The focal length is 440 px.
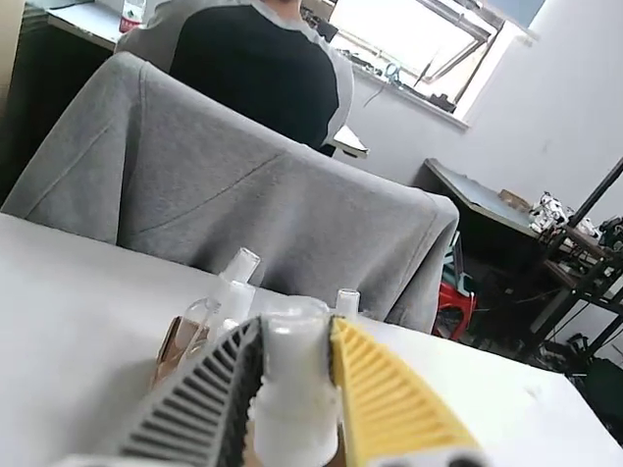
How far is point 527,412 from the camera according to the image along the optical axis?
1.939ft

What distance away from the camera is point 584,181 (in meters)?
2.32

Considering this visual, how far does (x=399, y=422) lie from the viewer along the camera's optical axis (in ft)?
0.27

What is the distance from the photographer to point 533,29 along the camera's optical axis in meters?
2.03

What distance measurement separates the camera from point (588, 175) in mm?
2313

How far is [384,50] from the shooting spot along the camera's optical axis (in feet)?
6.75

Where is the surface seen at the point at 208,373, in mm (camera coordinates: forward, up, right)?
(94, -30, -22)

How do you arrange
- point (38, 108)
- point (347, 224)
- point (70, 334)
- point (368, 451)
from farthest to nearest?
point (38, 108) > point (347, 224) > point (70, 334) > point (368, 451)

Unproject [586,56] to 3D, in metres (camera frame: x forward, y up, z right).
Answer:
(2.086, 0.834, 1.294)

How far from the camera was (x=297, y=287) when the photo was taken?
0.60 meters

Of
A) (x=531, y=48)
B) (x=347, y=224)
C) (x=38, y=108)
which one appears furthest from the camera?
(x=531, y=48)

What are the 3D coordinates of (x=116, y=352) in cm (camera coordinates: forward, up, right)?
(40.8, -10.9, -17.9)

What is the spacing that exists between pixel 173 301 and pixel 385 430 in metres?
0.45

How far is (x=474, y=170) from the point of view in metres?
2.28

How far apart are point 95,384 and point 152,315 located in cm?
10.6

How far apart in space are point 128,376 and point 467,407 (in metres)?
0.40

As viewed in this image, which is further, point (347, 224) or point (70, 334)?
point (347, 224)

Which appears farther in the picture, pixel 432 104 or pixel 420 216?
pixel 432 104

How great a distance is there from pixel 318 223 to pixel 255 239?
82 mm

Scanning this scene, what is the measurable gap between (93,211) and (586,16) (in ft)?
7.64

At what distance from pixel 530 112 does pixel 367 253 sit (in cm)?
198.8

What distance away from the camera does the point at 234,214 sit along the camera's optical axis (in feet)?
1.75

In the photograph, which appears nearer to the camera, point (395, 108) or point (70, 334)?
point (70, 334)
